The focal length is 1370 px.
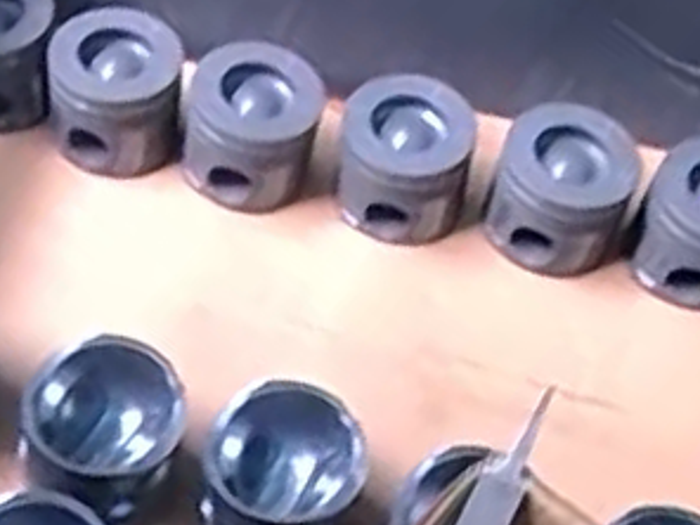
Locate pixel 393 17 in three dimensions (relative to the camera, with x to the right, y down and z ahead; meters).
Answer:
(0.033, -0.185, 1.033)

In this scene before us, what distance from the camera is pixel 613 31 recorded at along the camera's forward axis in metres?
0.918

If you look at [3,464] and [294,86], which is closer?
[3,464]

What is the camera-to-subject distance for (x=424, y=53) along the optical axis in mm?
1040

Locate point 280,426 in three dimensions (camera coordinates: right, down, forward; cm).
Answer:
(-3.8, 9.0, 75.1)

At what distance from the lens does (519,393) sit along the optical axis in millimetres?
832

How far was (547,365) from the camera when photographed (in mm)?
849

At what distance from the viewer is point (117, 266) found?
34.44 inches

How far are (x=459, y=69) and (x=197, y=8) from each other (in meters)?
0.203

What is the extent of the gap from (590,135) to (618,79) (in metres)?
0.096

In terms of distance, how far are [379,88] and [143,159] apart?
0.159m

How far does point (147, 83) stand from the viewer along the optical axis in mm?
878

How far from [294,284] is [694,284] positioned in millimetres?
251

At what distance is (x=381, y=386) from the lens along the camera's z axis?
834 mm

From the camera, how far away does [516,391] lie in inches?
32.73

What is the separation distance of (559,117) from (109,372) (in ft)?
1.061

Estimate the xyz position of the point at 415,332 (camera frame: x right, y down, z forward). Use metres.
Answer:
(0.040, 0.043, 0.858)

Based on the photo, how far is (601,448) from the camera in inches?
32.92

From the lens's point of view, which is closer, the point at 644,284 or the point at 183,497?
the point at 183,497

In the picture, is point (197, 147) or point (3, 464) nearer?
point (3, 464)

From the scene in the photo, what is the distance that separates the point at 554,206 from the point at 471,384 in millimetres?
119
